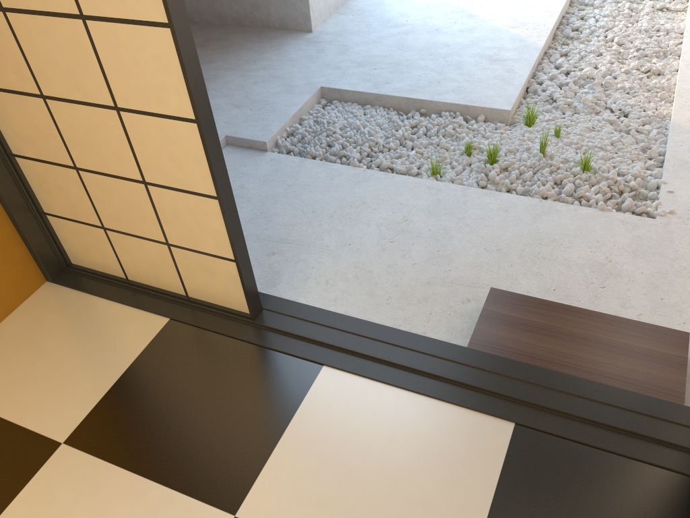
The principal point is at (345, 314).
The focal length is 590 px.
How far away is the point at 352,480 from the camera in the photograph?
1.76 meters

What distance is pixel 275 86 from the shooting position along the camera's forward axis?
381 cm

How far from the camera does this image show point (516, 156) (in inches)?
125

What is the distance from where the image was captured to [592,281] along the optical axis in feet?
8.00

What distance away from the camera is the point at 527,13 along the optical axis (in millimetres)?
4312

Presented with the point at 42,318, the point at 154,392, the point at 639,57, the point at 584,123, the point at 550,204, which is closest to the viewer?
the point at 154,392

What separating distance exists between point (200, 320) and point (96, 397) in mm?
459

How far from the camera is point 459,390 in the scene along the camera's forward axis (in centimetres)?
194

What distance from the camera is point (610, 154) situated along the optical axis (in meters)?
3.11

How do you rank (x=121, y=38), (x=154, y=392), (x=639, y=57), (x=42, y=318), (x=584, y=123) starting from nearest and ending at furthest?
(x=121, y=38) < (x=154, y=392) < (x=42, y=318) < (x=584, y=123) < (x=639, y=57)

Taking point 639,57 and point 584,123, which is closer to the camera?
point 584,123

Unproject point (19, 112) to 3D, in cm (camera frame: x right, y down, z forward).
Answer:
(-109, -67, 199)

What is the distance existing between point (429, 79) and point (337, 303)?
1.95m

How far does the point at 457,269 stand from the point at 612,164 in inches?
45.5

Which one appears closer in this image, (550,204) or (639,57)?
(550,204)

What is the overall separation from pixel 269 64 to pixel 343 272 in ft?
7.10

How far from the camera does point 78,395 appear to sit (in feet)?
6.78

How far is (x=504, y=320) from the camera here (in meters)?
2.19

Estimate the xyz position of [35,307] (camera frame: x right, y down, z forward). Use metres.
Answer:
(-1.25, -0.03, 2.41)

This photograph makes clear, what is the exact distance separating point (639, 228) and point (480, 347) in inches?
43.4

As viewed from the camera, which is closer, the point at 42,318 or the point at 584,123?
the point at 42,318

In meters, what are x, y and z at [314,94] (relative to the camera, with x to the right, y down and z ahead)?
(-0.19, -1.37, 3.70)

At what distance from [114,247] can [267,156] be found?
1.28 metres
